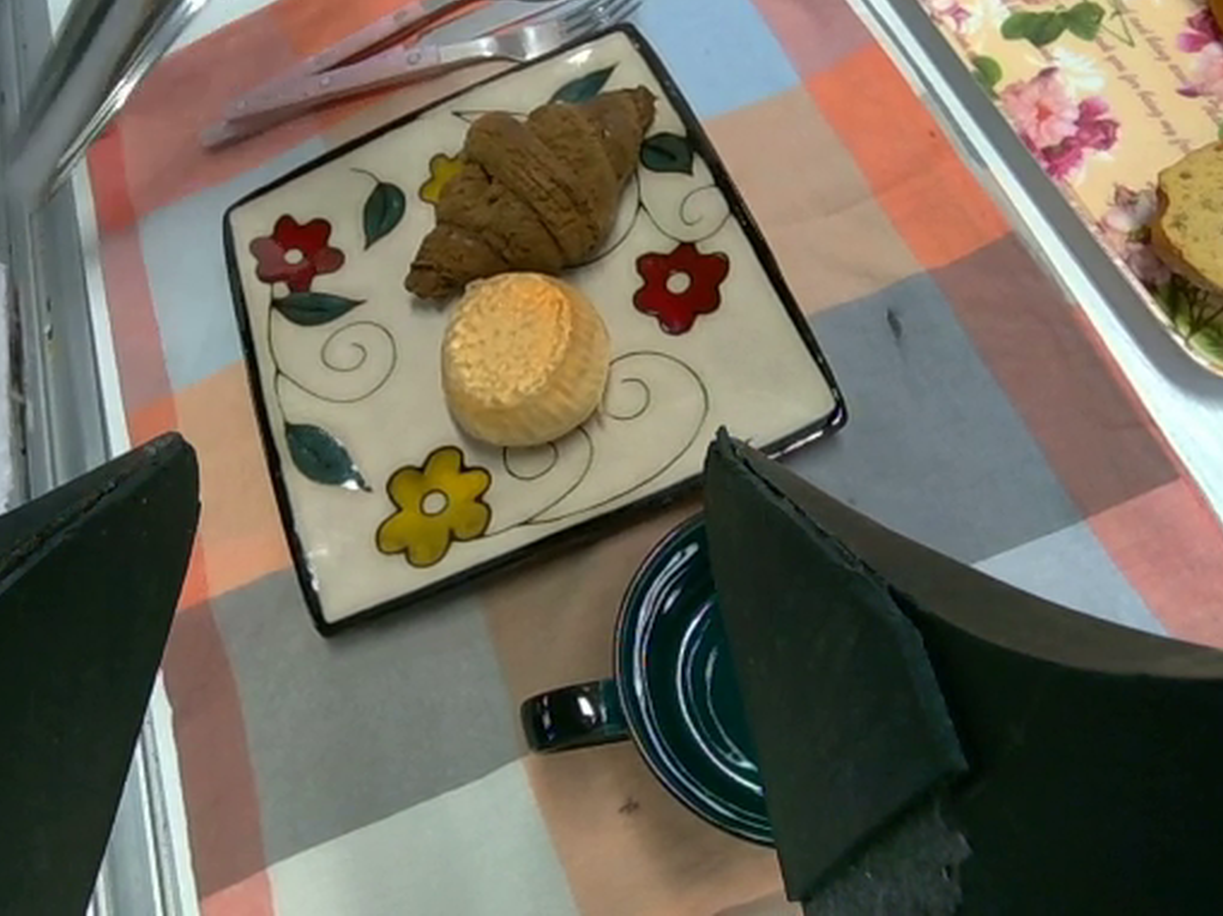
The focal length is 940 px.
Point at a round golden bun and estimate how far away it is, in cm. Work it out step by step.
Position in the image: (523, 358)
Edge pixels: (526, 274), (526, 447)
Apparent size = 447 − 274 = 173 px
Physical size ≈ 6.4 cm
Distance from the camera = focal length × physical size / apparent size = 940 × 6.4 / 173 = 34.8 cm
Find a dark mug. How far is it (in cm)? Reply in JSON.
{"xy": [682, 689], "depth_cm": 25.4}
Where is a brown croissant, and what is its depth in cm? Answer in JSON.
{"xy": [526, 190], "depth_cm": 35.8}
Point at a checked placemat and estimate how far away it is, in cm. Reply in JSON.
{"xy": [922, 365], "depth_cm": 34.0}
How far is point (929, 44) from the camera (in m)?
0.39
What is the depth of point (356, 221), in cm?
42.9
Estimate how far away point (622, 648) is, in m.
0.25
